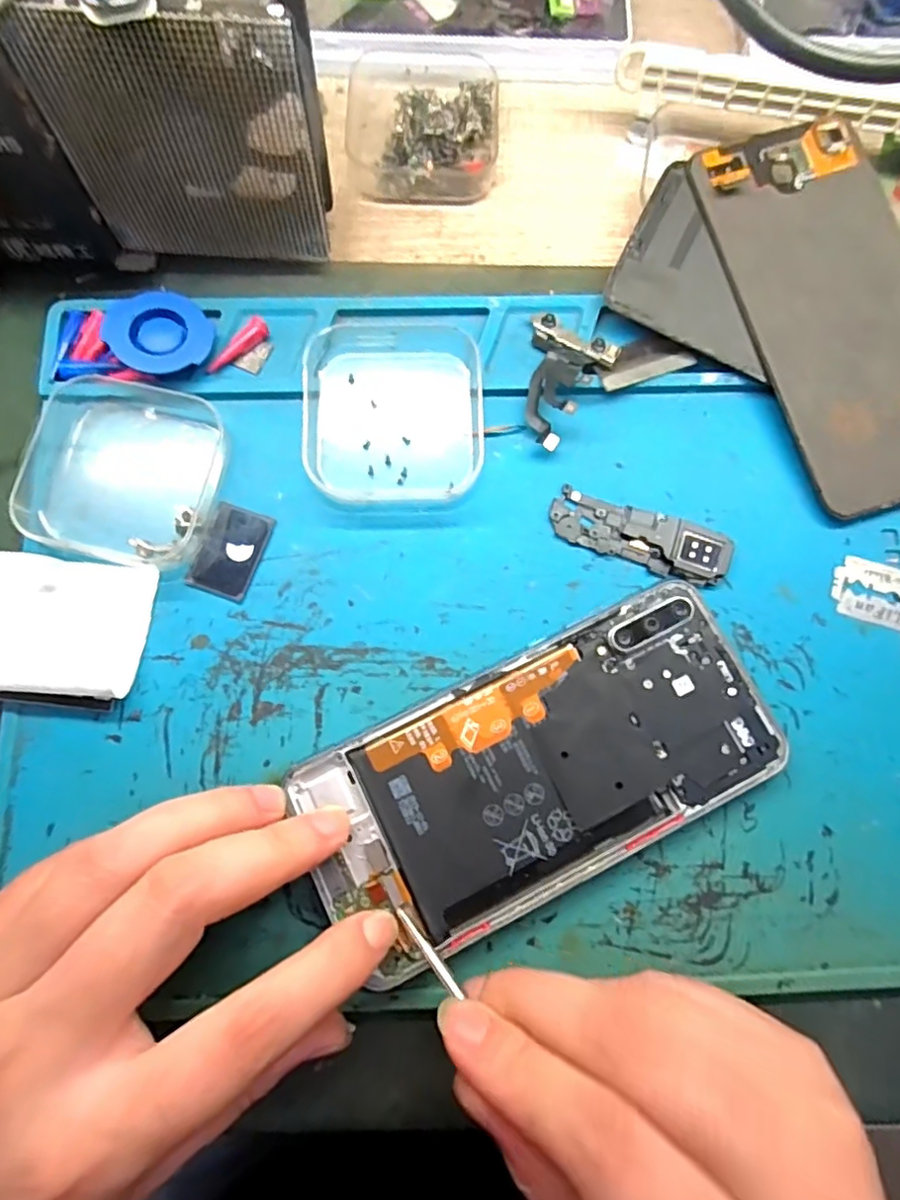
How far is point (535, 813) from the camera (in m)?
0.20
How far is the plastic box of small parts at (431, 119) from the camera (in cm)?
24.9
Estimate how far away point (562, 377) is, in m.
0.23
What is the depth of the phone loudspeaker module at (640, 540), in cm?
21.8
